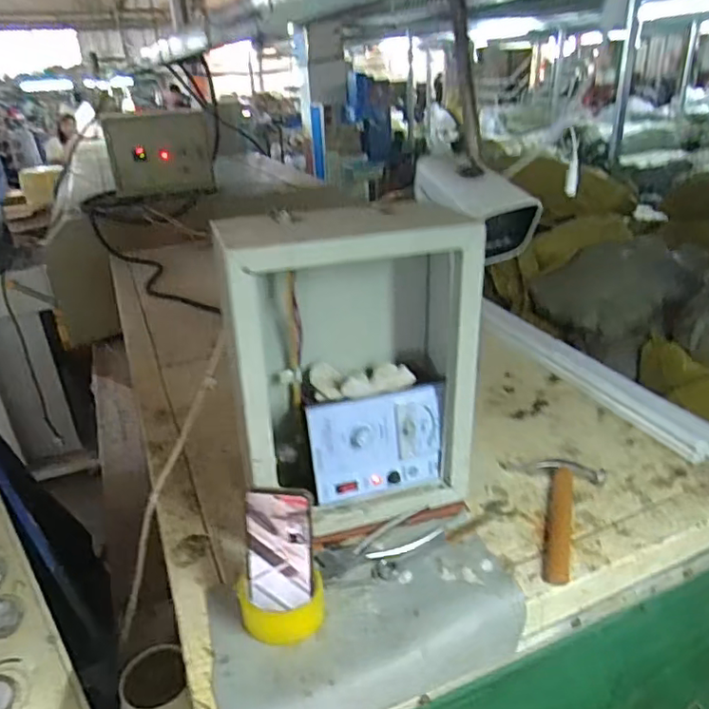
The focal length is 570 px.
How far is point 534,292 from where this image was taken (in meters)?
2.54

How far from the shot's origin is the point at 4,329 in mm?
2193

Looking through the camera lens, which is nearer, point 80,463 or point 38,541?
point 38,541

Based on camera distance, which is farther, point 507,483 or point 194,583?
point 507,483

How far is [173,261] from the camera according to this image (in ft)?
6.24

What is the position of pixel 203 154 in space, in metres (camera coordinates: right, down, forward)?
(-0.589, -0.782, 2.232)

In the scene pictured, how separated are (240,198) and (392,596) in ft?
6.22

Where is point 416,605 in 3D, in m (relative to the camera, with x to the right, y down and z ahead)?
(0.073, 0.294, 0.666)

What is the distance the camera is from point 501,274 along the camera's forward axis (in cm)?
274.4

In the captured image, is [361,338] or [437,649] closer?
[437,649]

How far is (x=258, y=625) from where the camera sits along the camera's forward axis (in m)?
0.65

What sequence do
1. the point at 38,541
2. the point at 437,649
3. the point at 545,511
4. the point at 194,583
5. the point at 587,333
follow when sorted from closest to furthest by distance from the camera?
the point at 437,649 < the point at 194,583 < the point at 545,511 < the point at 38,541 < the point at 587,333

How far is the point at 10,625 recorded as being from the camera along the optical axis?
87.2 centimetres

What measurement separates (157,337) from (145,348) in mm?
68

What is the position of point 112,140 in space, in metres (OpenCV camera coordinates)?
(-0.915, -0.811, 2.159)

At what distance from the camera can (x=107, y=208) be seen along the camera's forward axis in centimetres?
212.8

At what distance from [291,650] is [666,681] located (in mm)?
547

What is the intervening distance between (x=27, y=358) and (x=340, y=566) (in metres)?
2.02

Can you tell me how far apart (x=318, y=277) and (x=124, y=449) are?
1.09 metres

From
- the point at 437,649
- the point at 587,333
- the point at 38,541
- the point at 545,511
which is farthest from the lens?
the point at 587,333

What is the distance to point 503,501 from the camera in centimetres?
82.5

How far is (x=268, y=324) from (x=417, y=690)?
47.6 centimetres

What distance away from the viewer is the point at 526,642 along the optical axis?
675mm
